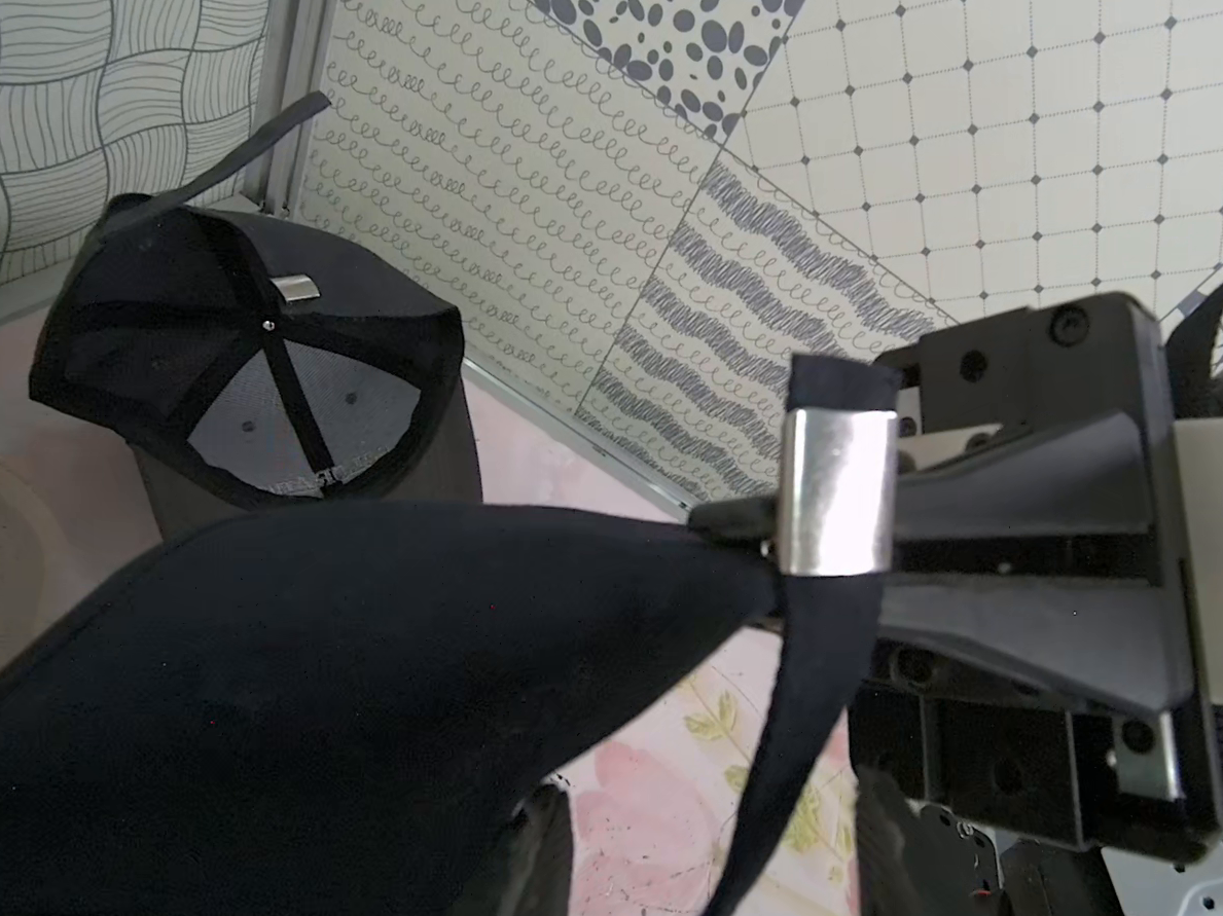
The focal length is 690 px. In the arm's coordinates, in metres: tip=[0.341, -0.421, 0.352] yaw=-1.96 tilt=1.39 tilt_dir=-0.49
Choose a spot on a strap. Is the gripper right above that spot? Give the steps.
Strap: at (818, 666)
Spot straight below the gripper: (714, 819)
Gap right in the picture ≈ 0.002 m
Gap up in the picture ≈ 0.008 m
Picture right, in the arm's axes = (cos(yaw), sin(yaw)) = (cos(-1.96), sin(-1.96)) = (-0.379, -0.925)
Picture up, in the arm's axes = (-sin(yaw), cos(yaw)) = (0.925, -0.379)
Move = gap right × picture right + gap up × picture up = 0.002 × (-0.379, -0.925) + 0.008 × (0.925, -0.379) = (0.007, -0.005) m
Goal = tip + move = (0.341, -0.421) + (0.007, -0.005) = (0.348, -0.426) m
Distance to move = √(0.007² + (-0.005)²) = 0.009 m
Lined up (within 0.02 m)? 0.009 < 0.02, so yes
